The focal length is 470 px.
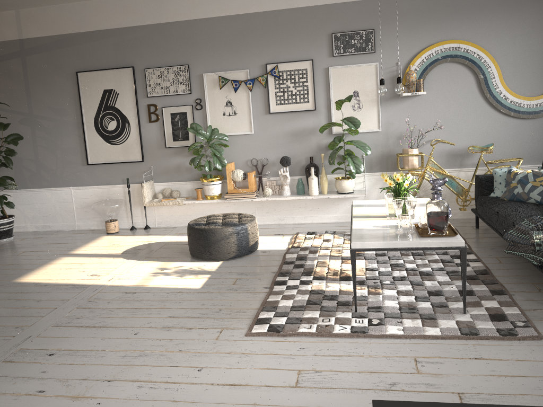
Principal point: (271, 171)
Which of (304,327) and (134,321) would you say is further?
(134,321)

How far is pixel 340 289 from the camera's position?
11.8ft

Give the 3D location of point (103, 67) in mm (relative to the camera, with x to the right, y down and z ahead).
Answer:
(-2196, -1356, 6119)

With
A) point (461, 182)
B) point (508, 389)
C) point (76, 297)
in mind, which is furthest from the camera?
point (461, 182)

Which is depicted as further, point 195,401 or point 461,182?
point 461,182

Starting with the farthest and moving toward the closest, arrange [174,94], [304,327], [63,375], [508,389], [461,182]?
1. [174,94]
2. [461,182]
3. [304,327]
4. [63,375]
5. [508,389]

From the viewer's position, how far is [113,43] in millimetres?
6050

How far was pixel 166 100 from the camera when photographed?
6027 mm

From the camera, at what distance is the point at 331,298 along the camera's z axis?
343cm

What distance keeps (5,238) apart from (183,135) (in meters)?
2.70

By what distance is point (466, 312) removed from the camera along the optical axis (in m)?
3.06

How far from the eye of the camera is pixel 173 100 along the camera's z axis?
6.01 meters

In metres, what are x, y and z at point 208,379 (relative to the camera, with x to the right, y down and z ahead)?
(-0.34, 1.12, 2.52)

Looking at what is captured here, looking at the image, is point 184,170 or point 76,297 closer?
point 76,297

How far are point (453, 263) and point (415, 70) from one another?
2.41 meters

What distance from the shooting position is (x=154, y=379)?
8.40 ft

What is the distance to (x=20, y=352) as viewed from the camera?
9.78 feet

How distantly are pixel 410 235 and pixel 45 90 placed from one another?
528 cm

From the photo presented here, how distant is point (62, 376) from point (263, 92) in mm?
3946

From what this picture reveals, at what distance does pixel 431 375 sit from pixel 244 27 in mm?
4498

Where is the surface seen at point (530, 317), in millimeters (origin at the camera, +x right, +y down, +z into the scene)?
(1632, 920, 2961)

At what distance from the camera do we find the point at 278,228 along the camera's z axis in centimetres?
571

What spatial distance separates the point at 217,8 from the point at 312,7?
1.17m
